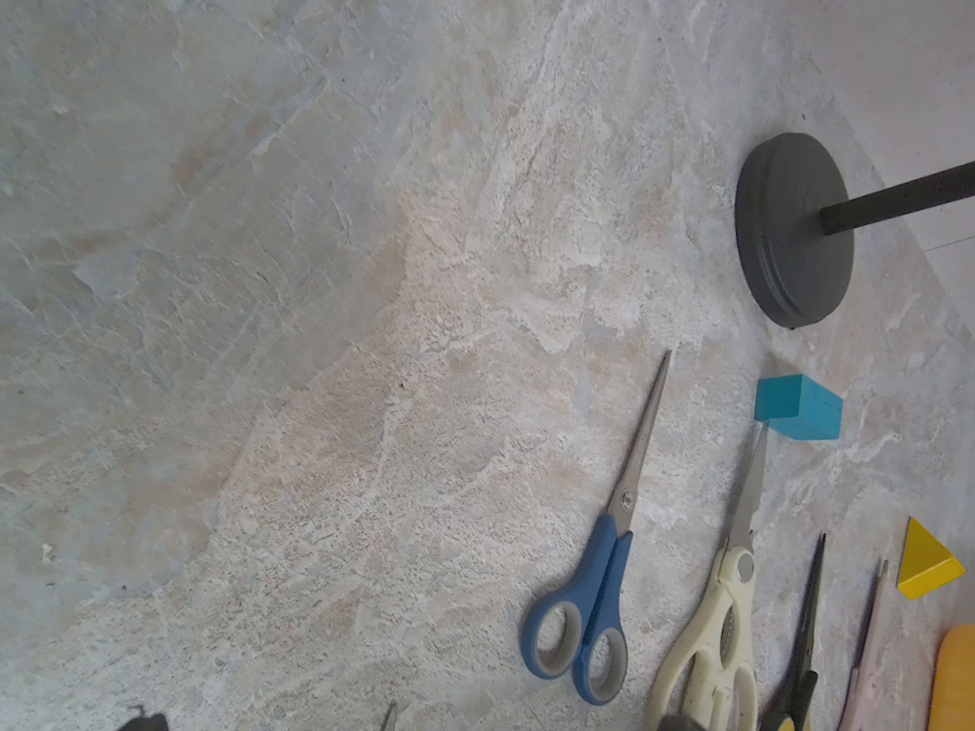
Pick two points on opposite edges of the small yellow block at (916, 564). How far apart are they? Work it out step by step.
Real span ≈ 4.3 cm
Edge pixels: (898, 583), (939, 542)
Apparent span = √((939 − 898)² + (583 − 542)²) = 58 px
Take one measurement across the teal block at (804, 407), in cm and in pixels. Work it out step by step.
Real span ≈ 5.3 cm
Edge pixels: (755, 407), (842, 407)
Apparent span = 842 − 755 = 87 px
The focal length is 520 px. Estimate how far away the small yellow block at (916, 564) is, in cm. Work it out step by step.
Depth = focal length × real span / apparent span = 520 × 4.3 / 58 = 38.6 cm
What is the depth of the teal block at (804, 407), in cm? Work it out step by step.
Depth = focal length × real span / apparent span = 520 × 5.3 / 87 = 31.7 cm
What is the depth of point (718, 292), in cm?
30.4
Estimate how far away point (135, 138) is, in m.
0.162
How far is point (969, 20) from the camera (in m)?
0.322
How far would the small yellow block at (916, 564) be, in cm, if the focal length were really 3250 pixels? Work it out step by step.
Depth = focal length × real span / apparent span = 3250 × 4.3 / 58 = 240.9 cm
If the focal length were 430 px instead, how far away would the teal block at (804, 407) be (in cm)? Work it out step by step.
Depth = focal length × real span / apparent span = 430 × 5.3 / 87 = 26.2 cm
